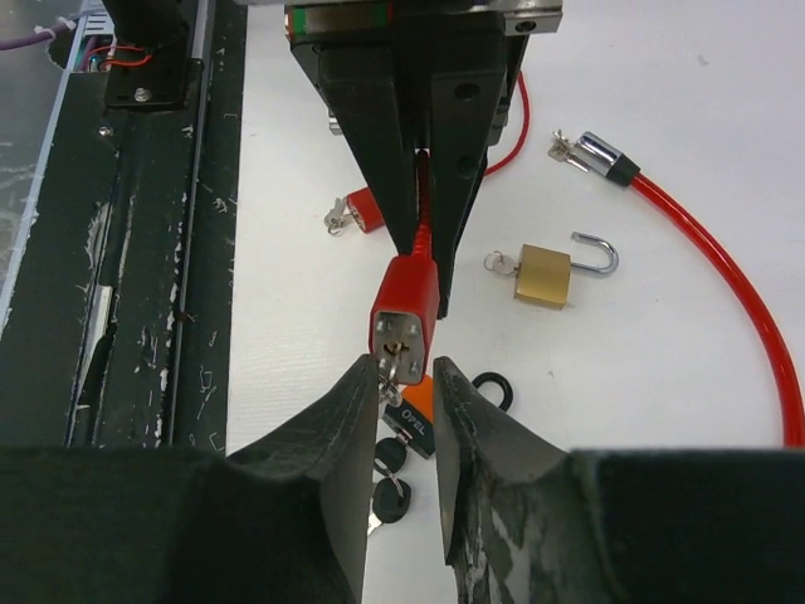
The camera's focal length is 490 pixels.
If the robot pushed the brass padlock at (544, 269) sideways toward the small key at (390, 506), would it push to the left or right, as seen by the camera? left
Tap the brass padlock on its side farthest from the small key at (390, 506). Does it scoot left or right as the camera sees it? left
